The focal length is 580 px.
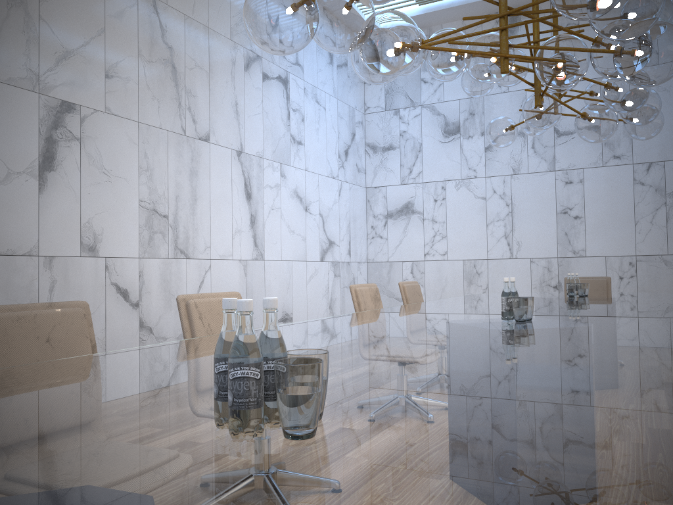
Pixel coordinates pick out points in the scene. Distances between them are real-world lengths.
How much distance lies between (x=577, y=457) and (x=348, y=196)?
847 cm

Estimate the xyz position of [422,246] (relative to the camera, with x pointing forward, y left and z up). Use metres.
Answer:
(9.31, -1.37, 0.10)

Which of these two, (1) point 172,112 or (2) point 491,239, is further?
(2) point 491,239

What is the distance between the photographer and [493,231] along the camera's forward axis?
879 cm

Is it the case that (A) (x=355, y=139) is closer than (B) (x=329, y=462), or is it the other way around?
(B) (x=329, y=462)

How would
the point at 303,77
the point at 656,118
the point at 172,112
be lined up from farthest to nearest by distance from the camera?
the point at 303,77, the point at 172,112, the point at 656,118

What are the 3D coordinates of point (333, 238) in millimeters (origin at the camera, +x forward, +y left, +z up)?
(8700, 44, 211)

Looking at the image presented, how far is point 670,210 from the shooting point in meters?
7.72

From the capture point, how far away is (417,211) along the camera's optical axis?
937 cm

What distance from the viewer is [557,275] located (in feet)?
27.4

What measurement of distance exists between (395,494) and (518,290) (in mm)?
8367

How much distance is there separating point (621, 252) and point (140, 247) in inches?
247

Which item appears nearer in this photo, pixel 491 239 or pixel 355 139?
pixel 491 239

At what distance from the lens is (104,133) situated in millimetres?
5013

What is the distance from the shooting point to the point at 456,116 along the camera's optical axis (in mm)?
9099

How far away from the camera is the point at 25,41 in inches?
173

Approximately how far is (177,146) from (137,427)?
16.9 feet

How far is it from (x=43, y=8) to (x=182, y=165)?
1.83 meters

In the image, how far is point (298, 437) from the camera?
881 millimetres

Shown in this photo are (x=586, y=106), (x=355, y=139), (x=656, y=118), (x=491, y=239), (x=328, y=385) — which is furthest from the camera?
(x=355, y=139)

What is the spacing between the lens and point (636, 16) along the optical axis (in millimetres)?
2239

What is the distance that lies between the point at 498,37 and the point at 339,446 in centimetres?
293

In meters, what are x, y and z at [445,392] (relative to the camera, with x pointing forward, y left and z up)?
(1.22, -0.23, -0.29)
